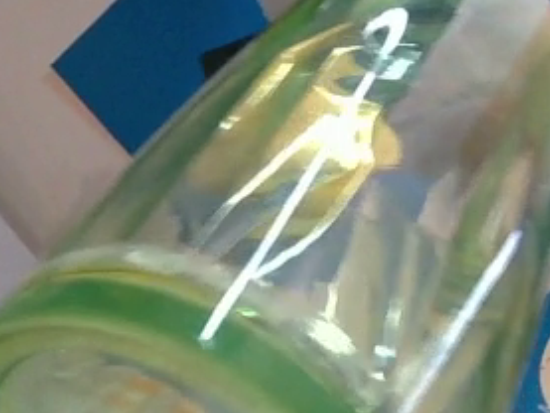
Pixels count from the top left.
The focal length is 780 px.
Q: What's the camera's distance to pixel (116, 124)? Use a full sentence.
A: Pixel (116, 124) has a depth from the camera of 861 millimeters.
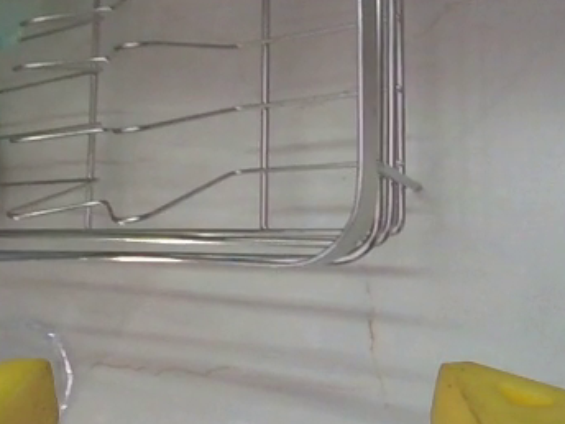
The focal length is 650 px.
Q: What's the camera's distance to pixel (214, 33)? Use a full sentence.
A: Pixel (214, 33) has a depth from the camera of 337 millimeters.
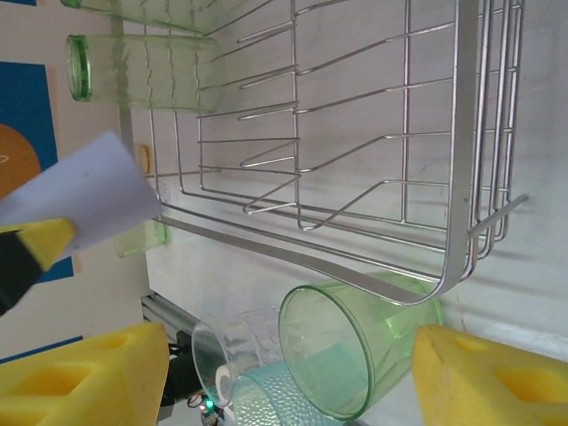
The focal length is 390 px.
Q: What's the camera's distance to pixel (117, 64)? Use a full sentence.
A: Pixel (117, 64) has a depth from the camera of 359 millimeters.
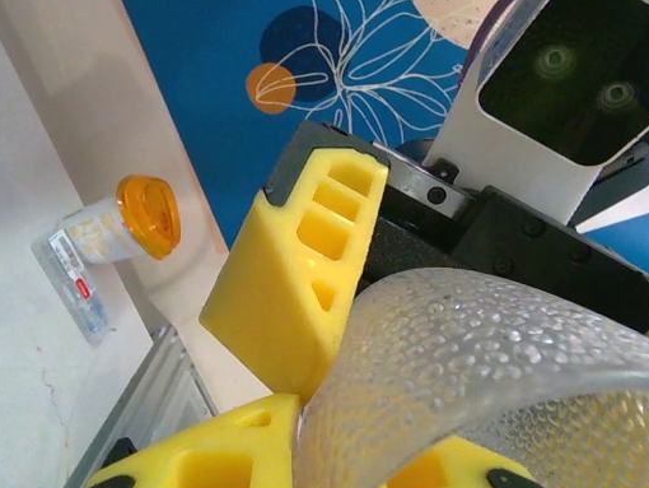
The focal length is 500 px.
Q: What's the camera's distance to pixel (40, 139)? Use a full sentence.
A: Pixel (40, 139) has a depth from the camera of 550 millimeters.
